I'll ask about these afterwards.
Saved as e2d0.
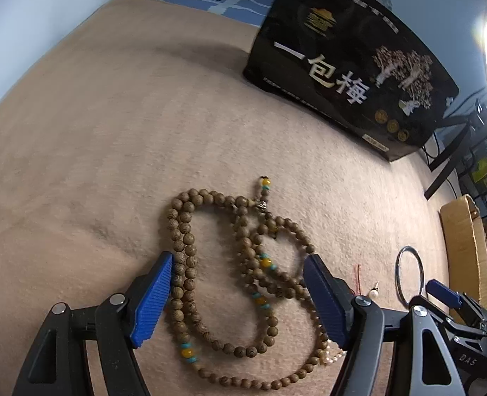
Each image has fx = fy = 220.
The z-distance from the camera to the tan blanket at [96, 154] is 12.0 centimeters.
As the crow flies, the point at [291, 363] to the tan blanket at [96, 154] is 19.0 centimeters.
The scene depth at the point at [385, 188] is 21.5 centimeters.
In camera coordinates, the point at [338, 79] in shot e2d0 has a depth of 18.3 centimeters.
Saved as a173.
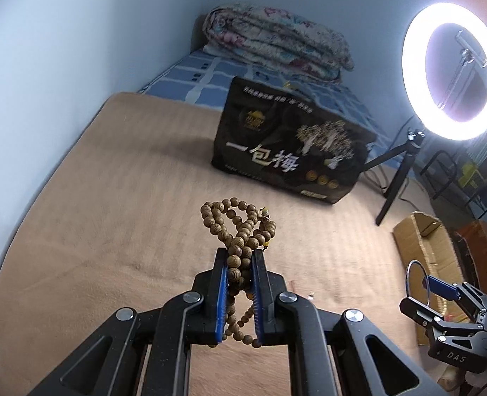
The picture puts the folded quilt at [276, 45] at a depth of 81.8 centimeters.
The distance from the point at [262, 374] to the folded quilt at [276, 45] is 110.9 centimeters.
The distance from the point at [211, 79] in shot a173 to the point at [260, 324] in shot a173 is 72.2 centimeters.
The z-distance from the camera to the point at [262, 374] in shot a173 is 17.2 centimeters.
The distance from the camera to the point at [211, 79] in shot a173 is 63.5 centimeters.
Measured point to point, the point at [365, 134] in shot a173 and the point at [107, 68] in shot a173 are 49.1 centimeters apart.
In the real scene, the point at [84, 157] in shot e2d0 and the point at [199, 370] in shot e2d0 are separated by 15.1 centimeters, point to point.
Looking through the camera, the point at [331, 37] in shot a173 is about 74.2 centimeters away.
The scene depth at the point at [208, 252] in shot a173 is 25.0 centimeters.
